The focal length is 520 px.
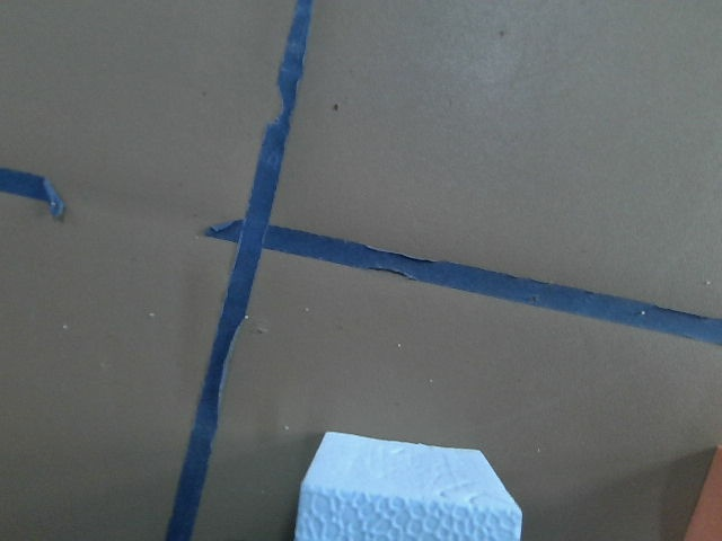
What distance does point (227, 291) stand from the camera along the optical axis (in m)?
0.205

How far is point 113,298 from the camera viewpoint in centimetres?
20.6

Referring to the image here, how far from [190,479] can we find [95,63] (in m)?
0.172

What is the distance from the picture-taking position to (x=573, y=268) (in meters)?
0.201

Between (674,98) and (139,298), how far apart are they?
224mm

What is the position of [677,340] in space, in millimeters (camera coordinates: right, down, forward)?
(119, 27, 197)

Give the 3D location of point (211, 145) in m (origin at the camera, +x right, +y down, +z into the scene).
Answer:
(-0.061, -0.049, 0.209)

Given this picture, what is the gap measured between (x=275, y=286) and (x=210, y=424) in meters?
0.059

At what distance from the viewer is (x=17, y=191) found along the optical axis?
0.211 meters

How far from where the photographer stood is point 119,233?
208 mm

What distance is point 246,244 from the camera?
20.6 centimetres

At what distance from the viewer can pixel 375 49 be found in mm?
210

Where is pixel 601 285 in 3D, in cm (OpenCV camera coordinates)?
(9.2, 0.6, 20.0)

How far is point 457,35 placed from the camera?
0.685 ft

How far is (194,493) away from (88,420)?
50 mm

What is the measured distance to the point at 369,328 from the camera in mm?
202

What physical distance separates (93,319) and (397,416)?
0.125 meters

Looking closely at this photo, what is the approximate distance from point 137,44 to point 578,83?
17.9cm
